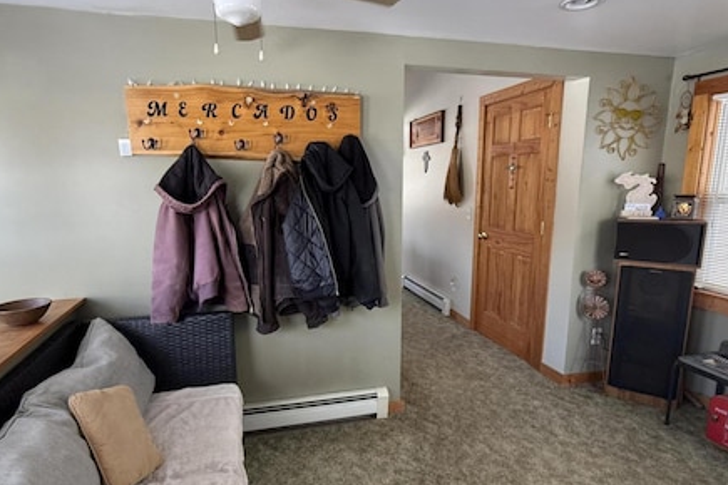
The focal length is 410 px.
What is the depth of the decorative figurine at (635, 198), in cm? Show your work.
Edges: (635, 173), (635, 219)
True size ≈ 29.1 cm
Size in pixels = 219 - 173 = 46 px
Distance from the camera = focal length · true size / size in pixels = 410 · 29.1 / 46 = 259.4 cm
